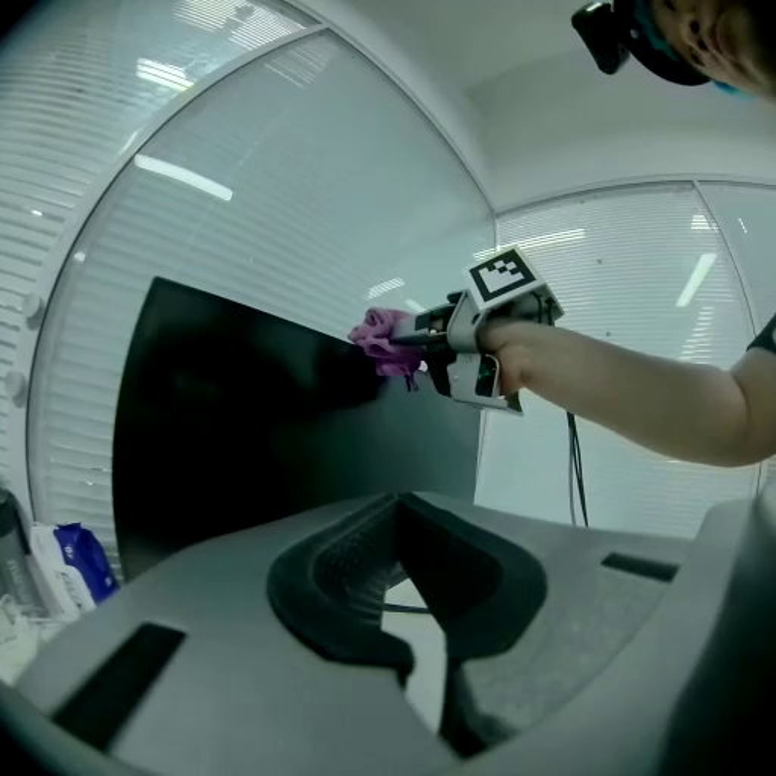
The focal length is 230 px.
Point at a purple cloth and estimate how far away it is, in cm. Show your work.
Location: (394, 359)
Edge pixels: (355, 328), (422, 356)
Apparent span = sqrt((422 - 355)^2 + (356 - 328)^2) = 73 px
Physical span: about 10.0 cm
Depth = focal length * physical span / apparent span = 230 * 10.0 / 73 = 31.5 cm
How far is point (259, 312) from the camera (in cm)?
19.2
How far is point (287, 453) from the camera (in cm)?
21.0
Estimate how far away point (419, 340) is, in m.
0.27
